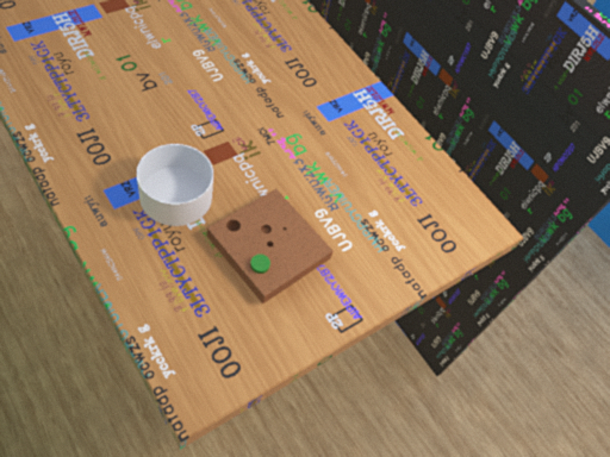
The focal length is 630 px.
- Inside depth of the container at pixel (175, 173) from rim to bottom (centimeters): 4
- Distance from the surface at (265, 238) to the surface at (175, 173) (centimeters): 15
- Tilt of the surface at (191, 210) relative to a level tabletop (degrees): 89
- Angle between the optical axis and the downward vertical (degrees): 34
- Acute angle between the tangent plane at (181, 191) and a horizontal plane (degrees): 0
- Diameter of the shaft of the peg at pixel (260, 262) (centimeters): 2
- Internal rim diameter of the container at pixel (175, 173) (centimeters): 9
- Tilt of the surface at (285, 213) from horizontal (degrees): 0
